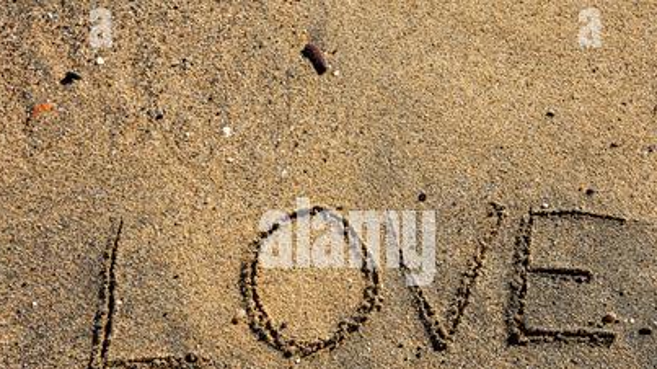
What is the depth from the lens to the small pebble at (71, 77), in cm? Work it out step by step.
Edges: (60, 83), (80, 74)
Physical size across the view: about 8.8 cm
Size in pixels = sqrt((80 - 60)^2 + (83 - 74)^2) = 22 px
Focal length: about 940 px
Distance from the camera = focal length * physical size / size in pixels = 940 * 8.8 / 22 = 376.0 cm
